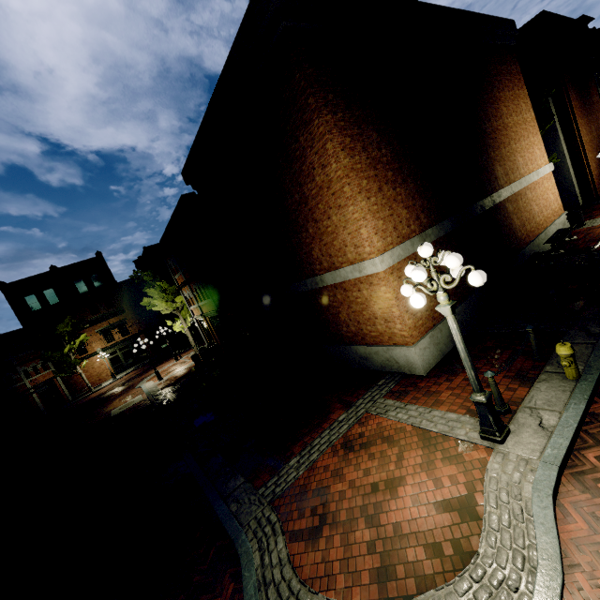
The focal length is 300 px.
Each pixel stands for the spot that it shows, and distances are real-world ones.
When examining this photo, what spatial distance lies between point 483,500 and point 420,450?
139cm

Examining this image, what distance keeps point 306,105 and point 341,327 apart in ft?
21.9

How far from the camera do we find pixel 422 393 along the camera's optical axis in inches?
297

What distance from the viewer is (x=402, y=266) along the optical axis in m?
8.44

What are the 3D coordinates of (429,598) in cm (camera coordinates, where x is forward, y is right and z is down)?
(367, 159, 365)

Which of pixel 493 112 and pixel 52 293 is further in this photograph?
pixel 52 293

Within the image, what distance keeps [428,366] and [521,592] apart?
5336 millimetres

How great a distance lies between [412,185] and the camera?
909 centimetres

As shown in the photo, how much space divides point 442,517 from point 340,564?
5.55ft

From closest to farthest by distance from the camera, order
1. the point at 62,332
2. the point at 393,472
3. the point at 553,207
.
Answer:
the point at 393,472 → the point at 553,207 → the point at 62,332

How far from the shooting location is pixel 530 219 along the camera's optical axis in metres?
13.3

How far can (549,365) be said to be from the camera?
6512 millimetres

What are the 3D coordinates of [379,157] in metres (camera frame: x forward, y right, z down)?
(8.44, 2.23, -3.99)

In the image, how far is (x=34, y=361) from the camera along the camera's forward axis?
33.5 m

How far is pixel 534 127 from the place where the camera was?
1489cm

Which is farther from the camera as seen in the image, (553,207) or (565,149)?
(565,149)

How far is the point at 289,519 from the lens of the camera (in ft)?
18.3

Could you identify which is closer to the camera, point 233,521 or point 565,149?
point 233,521

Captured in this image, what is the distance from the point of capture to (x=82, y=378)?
114 ft

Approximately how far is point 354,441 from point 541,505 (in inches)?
138

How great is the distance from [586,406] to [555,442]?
1.08 metres

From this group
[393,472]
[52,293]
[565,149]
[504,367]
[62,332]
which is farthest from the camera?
[52,293]

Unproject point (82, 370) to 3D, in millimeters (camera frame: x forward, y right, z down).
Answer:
(34250, -24885, 8081)
